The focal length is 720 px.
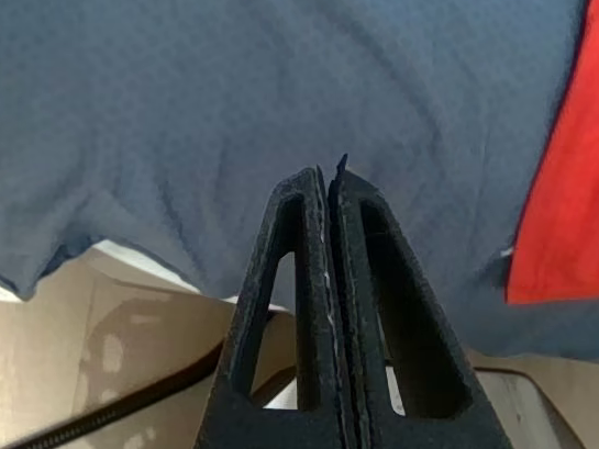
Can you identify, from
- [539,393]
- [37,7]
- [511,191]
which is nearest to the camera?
[37,7]

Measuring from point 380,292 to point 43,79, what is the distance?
0.874 feet

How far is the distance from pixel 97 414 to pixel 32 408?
7.2 cm

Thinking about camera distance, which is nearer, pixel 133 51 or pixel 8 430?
pixel 133 51

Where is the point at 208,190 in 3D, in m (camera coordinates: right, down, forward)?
(-0.048, -0.018, 0.372)

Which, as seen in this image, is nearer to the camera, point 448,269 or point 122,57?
point 122,57

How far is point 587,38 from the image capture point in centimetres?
38.0

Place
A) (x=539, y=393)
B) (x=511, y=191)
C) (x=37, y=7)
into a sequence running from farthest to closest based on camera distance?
1. (x=539, y=393)
2. (x=511, y=191)
3. (x=37, y=7)

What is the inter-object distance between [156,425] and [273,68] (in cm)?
60.8

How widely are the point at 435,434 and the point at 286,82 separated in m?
0.284

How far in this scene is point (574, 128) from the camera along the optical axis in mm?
385

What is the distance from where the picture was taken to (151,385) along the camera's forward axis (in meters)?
0.843

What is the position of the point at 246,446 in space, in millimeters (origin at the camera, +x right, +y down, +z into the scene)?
(-6, 24, 76)

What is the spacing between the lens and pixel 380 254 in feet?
0.362

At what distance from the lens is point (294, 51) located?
342mm

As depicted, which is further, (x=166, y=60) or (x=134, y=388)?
(x=134, y=388)

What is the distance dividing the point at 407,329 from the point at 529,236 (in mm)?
325

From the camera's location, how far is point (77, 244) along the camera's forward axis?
45.3 cm

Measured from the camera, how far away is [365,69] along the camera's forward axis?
1.161 ft

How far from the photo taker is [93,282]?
849 millimetres

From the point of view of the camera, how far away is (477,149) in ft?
1.244

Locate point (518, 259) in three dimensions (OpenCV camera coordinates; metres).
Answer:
(0.123, 0.020, 0.413)

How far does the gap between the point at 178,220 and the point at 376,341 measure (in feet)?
1.026
